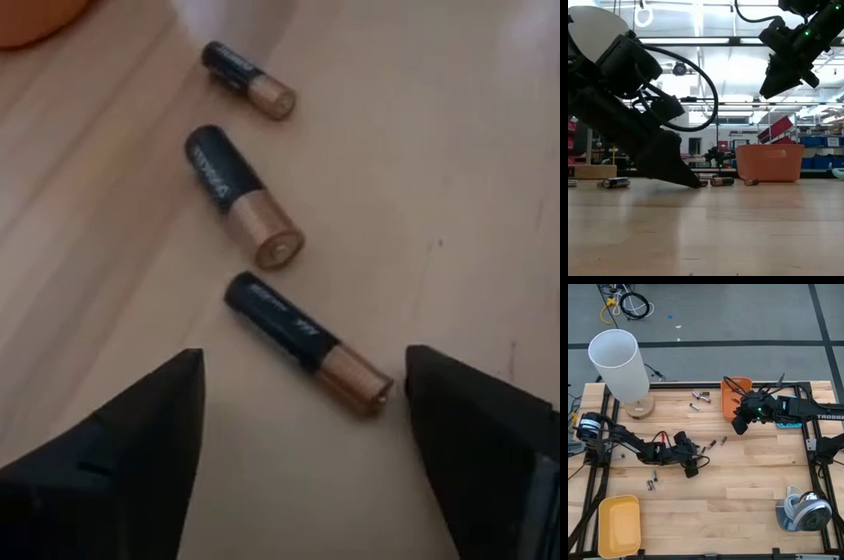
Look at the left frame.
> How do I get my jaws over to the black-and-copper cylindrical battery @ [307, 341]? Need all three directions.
Right by 0.2 cm, up by 0.7 cm, forward by 0.1 cm.
